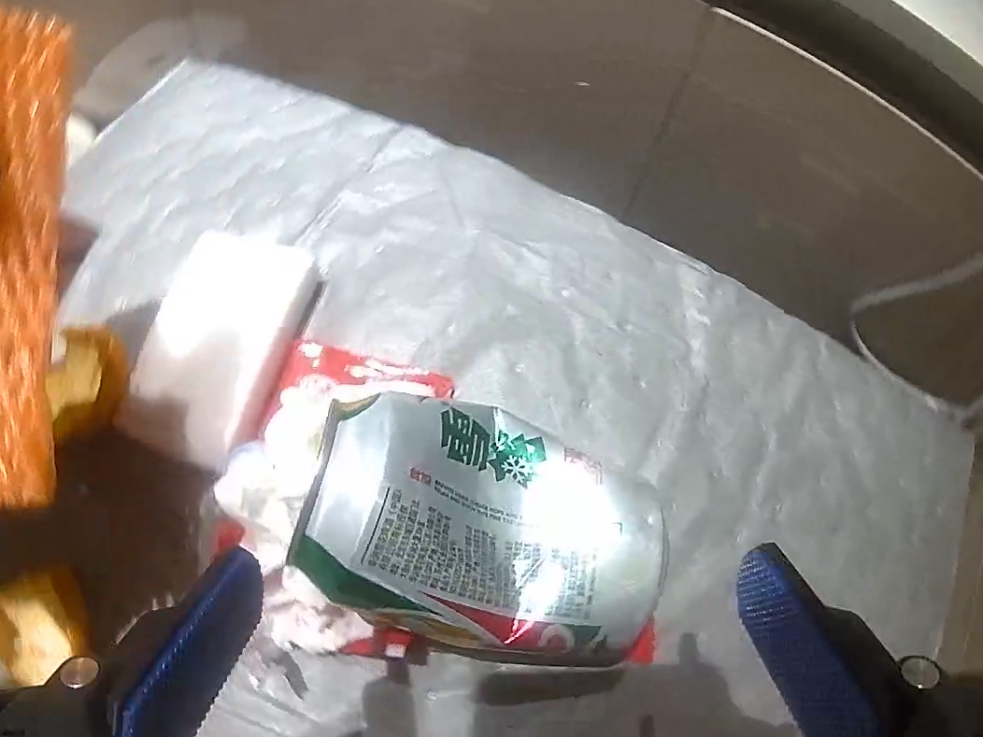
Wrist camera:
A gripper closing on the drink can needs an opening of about 7.4 cm.
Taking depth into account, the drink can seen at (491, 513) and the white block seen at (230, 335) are 14.4 cm apart.
